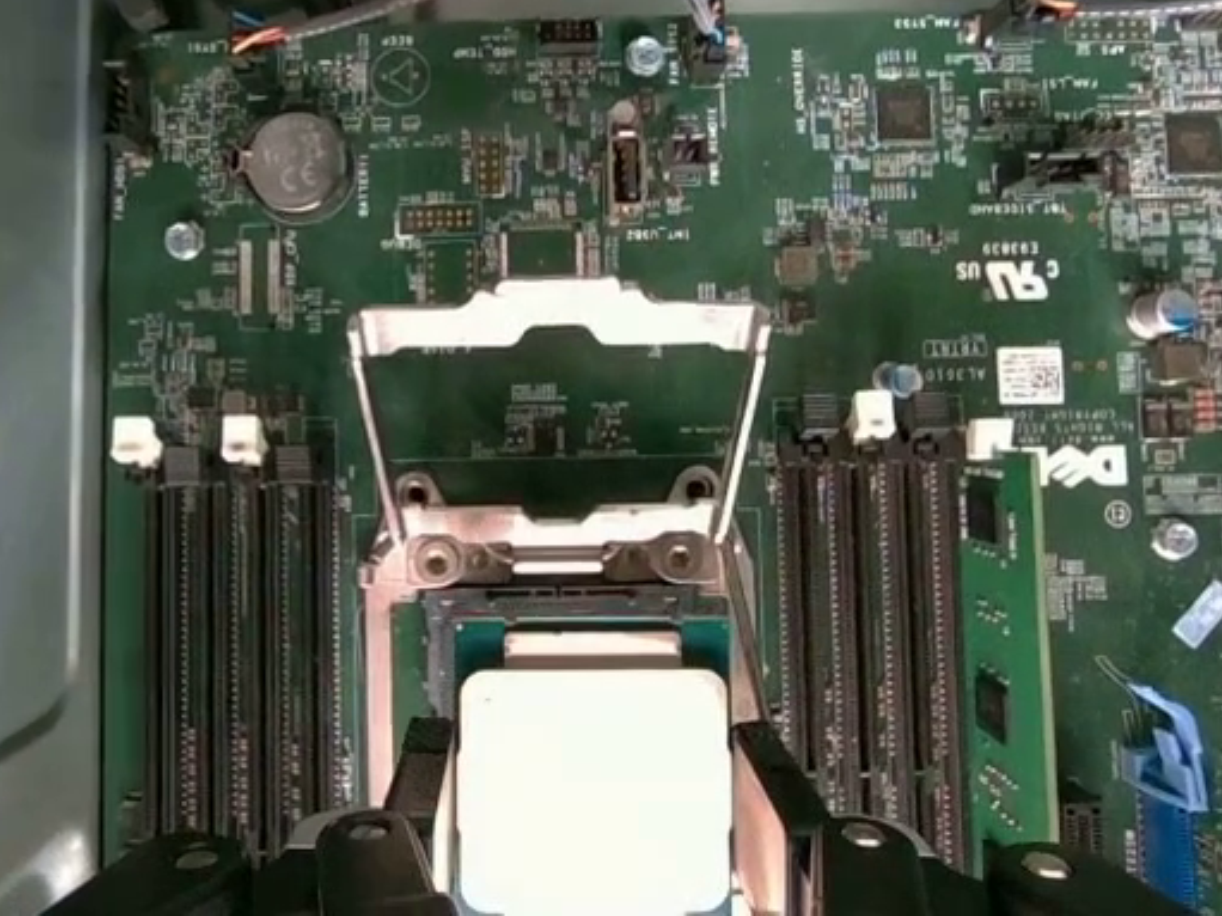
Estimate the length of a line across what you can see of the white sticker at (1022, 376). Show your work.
Actual size ≈ 1.3 cm
Edges: (998, 376), (1062, 376)
Apparent size = 1062 - 998 = 64 px
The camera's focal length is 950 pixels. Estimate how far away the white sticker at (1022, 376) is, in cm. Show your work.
Distance from the camera = focal length · actual size / apparent size = 950 · 1.3 / 64 = 19.3 cm
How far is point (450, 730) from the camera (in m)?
0.144
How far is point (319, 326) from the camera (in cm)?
19.1
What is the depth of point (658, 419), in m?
0.188
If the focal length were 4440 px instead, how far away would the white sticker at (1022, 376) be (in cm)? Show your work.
Distance from the camera = focal length · actual size / apparent size = 4440 · 1.3 / 64 = 90.2 cm
